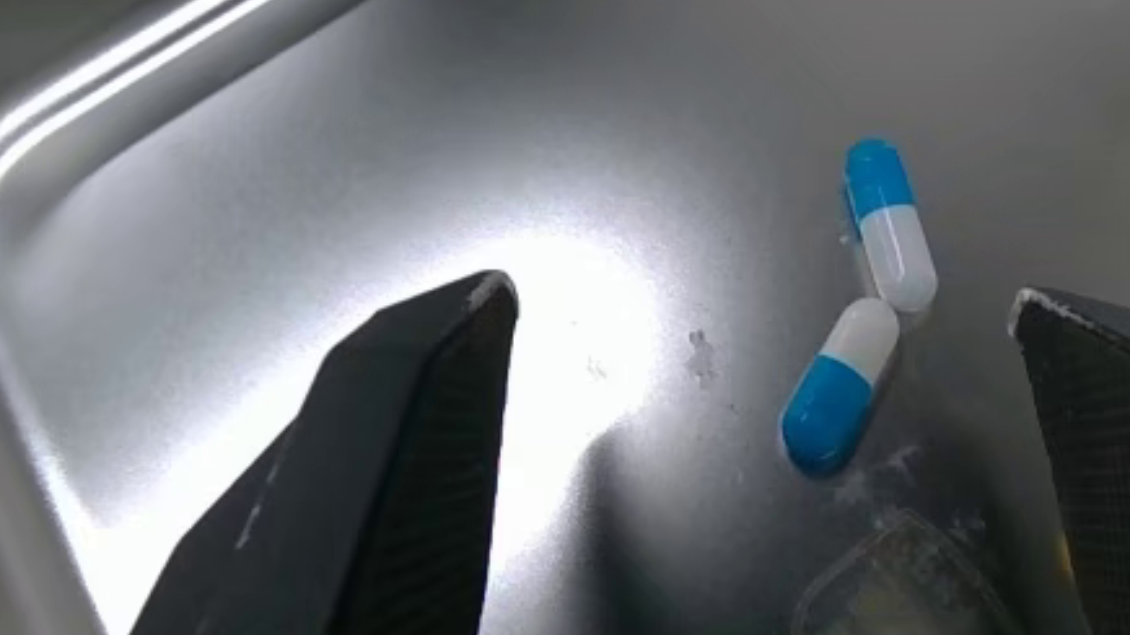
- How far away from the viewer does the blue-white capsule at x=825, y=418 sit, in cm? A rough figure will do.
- 12 cm
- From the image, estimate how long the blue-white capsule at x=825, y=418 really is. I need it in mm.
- 23 mm
